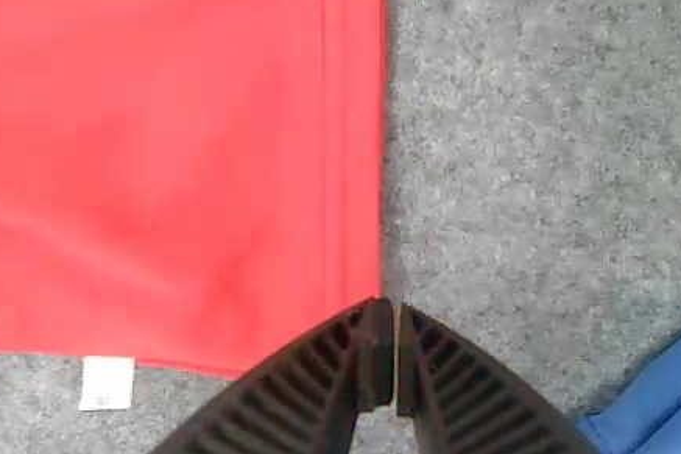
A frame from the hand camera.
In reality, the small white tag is 1.6 cm wide.
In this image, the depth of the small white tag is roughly 23.1 cm.
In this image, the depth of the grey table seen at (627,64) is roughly 23.2 cm.
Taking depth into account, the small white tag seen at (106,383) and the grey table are 20.0 cm apart.
